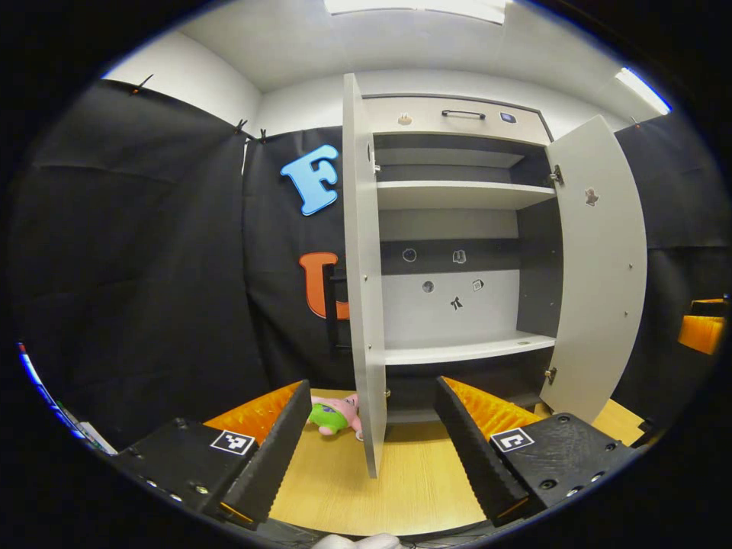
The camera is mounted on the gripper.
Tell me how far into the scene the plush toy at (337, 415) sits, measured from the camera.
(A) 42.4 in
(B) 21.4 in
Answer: B
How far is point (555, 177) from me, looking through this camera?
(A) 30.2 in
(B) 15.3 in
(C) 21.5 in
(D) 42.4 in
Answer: B
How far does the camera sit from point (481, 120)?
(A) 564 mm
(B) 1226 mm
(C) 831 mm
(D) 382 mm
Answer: D
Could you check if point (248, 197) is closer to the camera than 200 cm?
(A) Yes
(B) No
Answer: A
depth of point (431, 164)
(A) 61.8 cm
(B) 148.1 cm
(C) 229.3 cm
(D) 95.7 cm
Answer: A
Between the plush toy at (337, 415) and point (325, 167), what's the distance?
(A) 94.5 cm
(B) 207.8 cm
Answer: A
